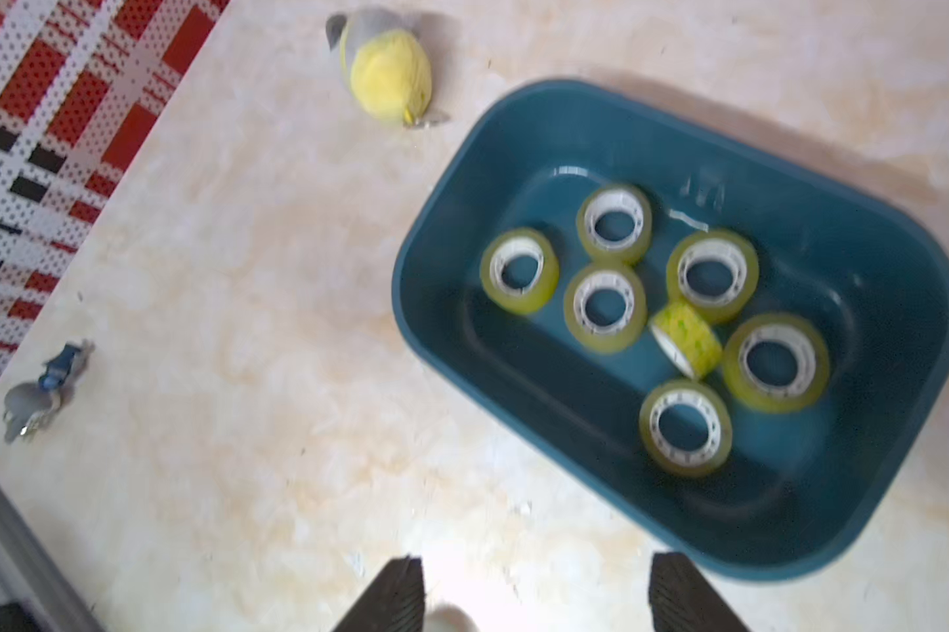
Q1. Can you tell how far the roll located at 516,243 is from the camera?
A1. 28.6 cm.

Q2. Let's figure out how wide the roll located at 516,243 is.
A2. 4.9 cm.

